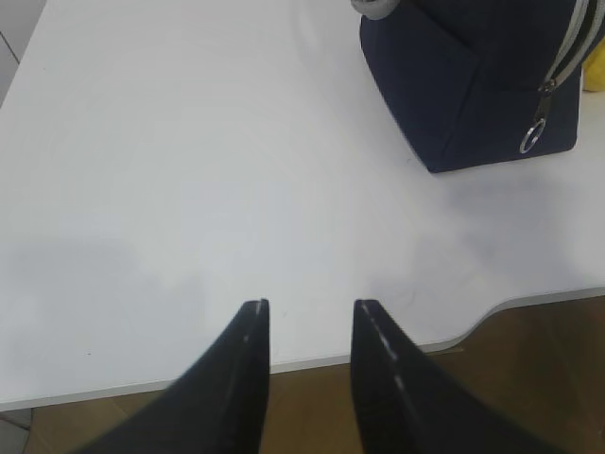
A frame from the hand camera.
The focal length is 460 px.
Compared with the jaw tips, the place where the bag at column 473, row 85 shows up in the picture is higher.
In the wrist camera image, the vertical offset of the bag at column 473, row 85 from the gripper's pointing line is 3.9 centimetres up.
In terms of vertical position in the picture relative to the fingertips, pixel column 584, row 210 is further up.
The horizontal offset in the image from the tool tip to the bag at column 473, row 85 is 12.0 centimetres right.
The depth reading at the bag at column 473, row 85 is 34.2 centimetres.
